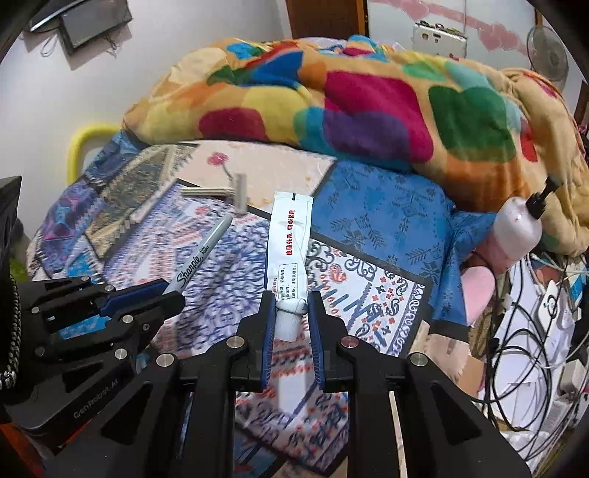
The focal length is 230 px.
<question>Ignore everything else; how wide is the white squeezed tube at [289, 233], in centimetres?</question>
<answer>2.2 cm.</answer>
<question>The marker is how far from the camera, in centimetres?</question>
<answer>14.9 cm.</answer>
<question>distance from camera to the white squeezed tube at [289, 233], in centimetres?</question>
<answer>14.7 cm.</answer>
